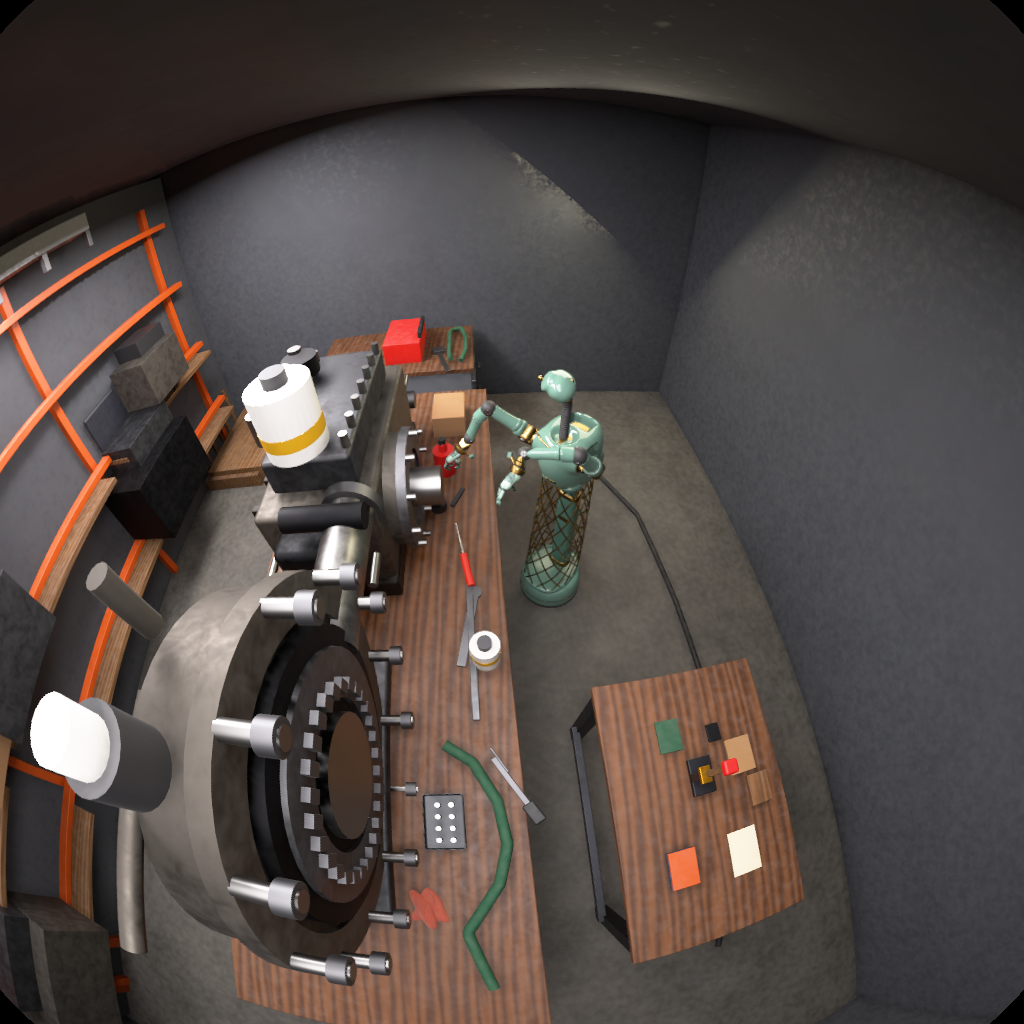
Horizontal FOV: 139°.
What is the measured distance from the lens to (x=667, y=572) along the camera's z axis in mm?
2945

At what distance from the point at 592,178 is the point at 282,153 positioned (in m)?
2.616

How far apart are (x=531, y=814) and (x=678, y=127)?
4658mm

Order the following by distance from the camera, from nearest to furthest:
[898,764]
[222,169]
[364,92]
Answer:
[898,764] → [364,92] → [222,169]

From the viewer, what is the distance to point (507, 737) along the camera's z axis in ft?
4.793

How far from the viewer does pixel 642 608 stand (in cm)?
275.5

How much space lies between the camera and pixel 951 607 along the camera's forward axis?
1.150 m

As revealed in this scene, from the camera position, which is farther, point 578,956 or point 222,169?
point 222,169

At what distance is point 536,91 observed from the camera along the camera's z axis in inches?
76.44

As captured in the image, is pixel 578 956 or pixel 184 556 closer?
pixel 578 956

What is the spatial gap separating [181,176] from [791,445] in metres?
5.431

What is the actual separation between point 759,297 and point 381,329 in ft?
10.853

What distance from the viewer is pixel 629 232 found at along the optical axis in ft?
10.236

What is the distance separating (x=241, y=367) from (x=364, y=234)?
1.975 meters

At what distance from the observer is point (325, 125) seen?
211.2 cm

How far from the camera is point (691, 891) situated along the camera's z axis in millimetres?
1020

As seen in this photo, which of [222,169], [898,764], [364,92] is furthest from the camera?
[222,169]

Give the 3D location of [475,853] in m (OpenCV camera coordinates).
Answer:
(-0.130, 1.215, 1.156)

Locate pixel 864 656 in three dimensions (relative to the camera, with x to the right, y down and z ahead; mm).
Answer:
(2014, 826, 1720)

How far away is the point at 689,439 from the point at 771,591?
1794 millimetres

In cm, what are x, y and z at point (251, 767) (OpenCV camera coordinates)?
(-47.1, 46.2, 56.4)

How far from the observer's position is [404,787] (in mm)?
1312

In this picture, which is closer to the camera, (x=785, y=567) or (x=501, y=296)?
(x=785, y=567)
